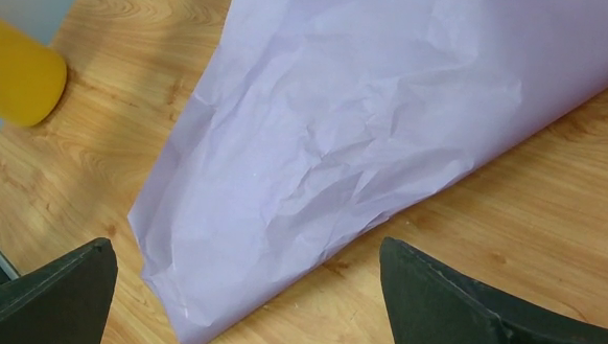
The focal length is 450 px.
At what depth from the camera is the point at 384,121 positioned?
308mm

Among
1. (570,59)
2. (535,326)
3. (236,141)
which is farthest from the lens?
(236,141)

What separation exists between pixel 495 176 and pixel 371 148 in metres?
0.090

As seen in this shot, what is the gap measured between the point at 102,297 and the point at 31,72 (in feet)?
1.781

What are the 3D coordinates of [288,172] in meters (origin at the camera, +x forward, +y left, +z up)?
(0.326, 0.012, 0.000)

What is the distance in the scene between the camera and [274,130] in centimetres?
33.3

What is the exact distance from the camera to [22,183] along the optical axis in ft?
1.873

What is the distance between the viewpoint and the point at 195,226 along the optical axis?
34.3cm

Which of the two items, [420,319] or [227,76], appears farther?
[227,76]

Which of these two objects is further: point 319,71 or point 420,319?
point 319,71

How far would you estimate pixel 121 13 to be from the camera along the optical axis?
1.985ft

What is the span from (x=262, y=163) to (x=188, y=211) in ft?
0.233

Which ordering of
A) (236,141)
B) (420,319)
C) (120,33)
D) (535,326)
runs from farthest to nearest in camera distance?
(120,33)
(236,141)
(420,319)
(535,326)

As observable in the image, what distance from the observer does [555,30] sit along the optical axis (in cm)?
27.9

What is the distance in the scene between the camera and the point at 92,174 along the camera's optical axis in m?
0.514

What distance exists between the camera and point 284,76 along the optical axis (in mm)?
331

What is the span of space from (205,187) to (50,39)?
21.95 inches

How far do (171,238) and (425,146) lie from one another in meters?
0.200

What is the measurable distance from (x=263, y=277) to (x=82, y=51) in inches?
18.93

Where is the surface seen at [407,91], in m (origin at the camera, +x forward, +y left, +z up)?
(0.302, -0.066, 0.051)

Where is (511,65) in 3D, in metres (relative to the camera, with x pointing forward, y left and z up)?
(0.284, -0.121, 0.062)

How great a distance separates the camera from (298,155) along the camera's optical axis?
1.067 ft

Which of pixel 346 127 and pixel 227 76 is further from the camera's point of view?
pixel 227 76
